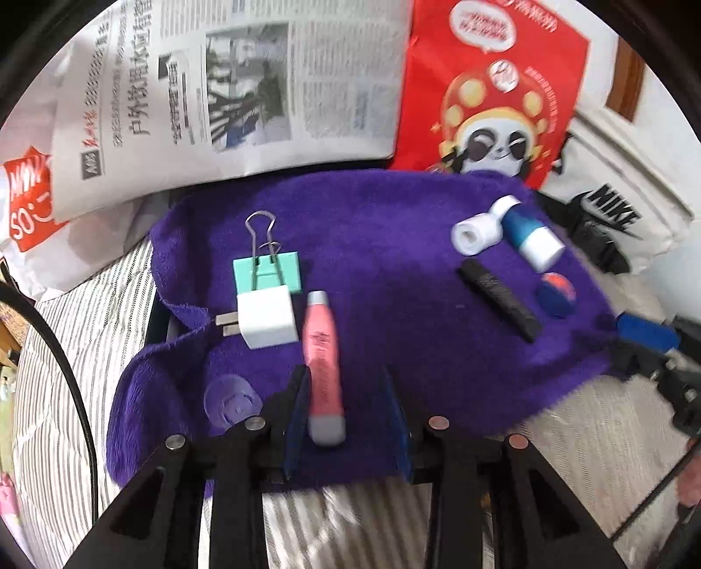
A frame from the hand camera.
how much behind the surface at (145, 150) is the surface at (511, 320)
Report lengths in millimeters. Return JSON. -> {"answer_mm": 51}
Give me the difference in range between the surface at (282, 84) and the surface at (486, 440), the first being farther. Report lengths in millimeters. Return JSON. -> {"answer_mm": 78}
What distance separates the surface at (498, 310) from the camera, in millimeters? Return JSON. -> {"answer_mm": 168}
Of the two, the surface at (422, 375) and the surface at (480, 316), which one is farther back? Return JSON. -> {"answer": "surface at (480, 316)"}
